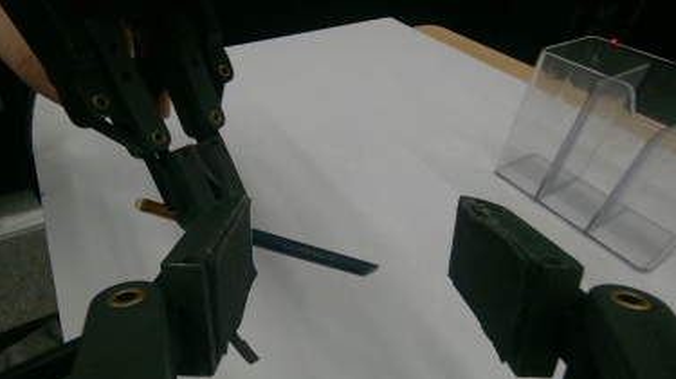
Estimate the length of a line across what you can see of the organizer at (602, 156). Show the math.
Physical size ≈ 12.3 cm
Edges: (584, 233), (652, 56)
Size in the image = √((652 − 584)² + (233 − 56)²) = 190 px
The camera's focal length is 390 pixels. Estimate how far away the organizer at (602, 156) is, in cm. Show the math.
Depth = focal length × physical size / size in the image = 390 × 12.3 / 190 = 25.2 cm
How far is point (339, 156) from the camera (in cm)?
33.7
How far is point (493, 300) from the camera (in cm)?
8.2
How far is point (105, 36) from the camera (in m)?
0.133
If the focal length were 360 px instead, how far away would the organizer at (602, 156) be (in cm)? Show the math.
Depth = focal length × physical size / size in the image = 360 × 12.3 / 190 = 23.3 cm
